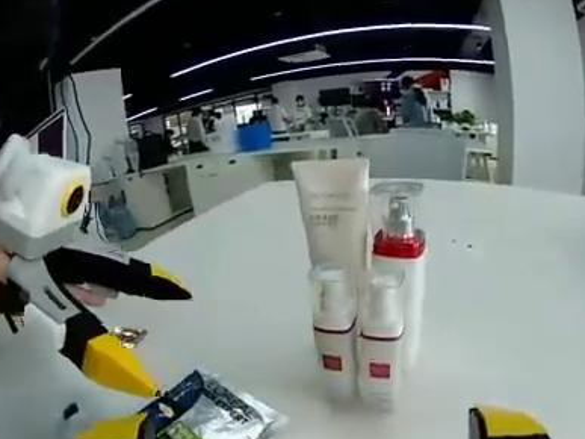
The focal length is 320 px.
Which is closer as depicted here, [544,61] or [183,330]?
[183,330]

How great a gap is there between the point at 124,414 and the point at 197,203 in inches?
119.38

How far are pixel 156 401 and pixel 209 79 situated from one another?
19.744 feet

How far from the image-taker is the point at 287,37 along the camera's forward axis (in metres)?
4.420

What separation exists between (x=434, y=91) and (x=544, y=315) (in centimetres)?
587.0

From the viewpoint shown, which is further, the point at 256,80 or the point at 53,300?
the point at 256,80

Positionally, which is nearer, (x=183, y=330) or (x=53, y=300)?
(x=53, y=300)

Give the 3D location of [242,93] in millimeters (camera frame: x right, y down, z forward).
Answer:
(-933, -2373, 5560)

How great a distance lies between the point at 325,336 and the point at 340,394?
0.061 m

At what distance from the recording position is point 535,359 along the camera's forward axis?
22.1cm

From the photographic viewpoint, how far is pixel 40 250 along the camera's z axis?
16.9 centimetres

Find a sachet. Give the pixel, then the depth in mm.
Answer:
[201,436], 206 mm

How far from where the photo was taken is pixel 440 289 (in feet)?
1.226

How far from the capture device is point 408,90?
3716 millimetres

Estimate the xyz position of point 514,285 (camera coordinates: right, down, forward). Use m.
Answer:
(0.304, 0.078, 0.352)

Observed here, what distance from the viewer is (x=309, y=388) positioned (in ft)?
0.829

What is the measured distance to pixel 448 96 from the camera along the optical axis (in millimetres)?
5054

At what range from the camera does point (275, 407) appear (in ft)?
0.772
